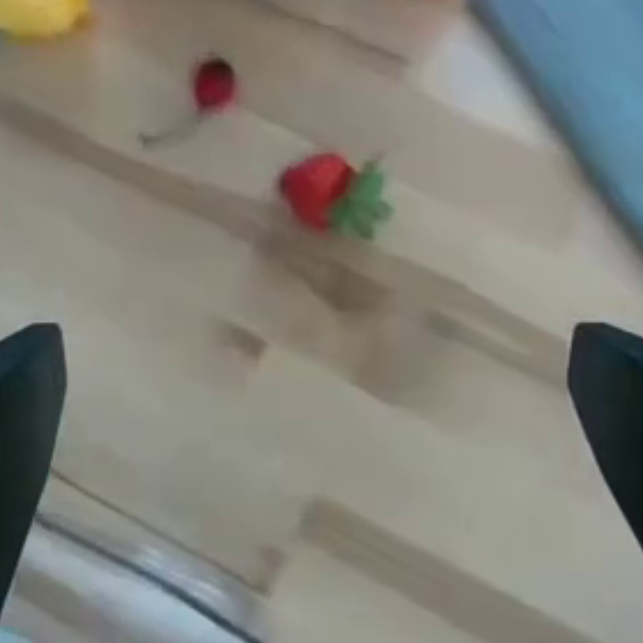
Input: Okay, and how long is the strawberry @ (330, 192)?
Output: roughly 0.044 m
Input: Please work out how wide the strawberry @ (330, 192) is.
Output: roughly 0.029 m
